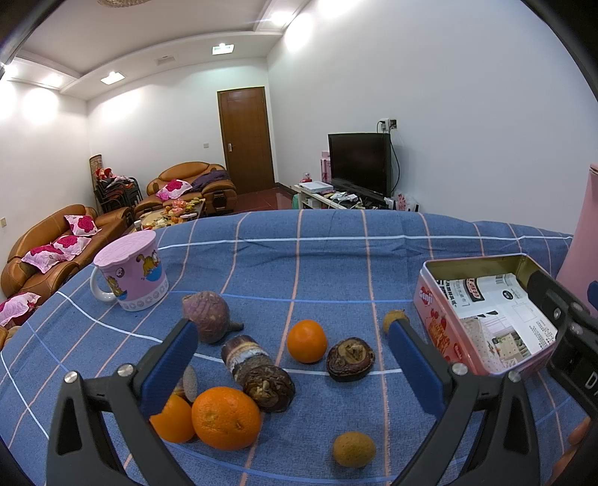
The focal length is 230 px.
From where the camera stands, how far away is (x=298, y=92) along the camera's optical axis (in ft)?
8.20

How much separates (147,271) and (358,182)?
5.642ft

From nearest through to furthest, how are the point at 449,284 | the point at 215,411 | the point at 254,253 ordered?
the point at 215,411 → the point at 449,284 → the point at 254,253

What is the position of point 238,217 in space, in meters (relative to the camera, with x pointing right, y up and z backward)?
(-0.085, 0.060, -0.349)

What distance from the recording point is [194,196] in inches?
110.60

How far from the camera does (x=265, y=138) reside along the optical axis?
12.783ft

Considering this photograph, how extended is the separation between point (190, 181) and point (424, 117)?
3280 millimetres

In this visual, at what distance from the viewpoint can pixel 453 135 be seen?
0.91 meters

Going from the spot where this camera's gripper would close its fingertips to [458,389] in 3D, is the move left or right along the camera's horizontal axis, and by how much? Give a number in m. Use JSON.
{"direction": "right", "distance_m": 0.053}

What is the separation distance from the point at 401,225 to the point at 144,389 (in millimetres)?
314

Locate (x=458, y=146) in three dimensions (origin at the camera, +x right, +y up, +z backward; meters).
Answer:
(0.917, 0.604, -0.913)

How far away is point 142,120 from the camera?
9.531 ft

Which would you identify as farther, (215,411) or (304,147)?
(304,147)

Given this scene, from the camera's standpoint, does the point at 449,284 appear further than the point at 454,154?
No

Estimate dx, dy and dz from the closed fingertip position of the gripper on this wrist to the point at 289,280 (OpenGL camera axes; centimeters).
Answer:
(-0.3, 0.5, -15.3)

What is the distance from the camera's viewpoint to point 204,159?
3.64 metres

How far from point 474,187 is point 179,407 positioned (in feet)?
4.56

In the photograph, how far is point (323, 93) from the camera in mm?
2005

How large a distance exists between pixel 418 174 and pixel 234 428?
1584 mm

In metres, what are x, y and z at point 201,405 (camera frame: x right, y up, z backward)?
(-0.058, -0.096, -0.115)

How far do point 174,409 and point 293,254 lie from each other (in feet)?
0.75

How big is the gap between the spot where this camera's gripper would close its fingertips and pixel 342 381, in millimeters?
80

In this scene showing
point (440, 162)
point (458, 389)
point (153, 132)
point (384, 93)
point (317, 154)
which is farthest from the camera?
point (153, 132)

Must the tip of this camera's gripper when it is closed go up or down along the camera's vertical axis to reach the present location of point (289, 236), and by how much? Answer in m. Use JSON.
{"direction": "up", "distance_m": 0.061}

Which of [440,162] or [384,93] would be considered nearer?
[440,162]

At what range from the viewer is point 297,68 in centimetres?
230.8

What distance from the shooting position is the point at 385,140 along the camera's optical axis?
1.28 metres
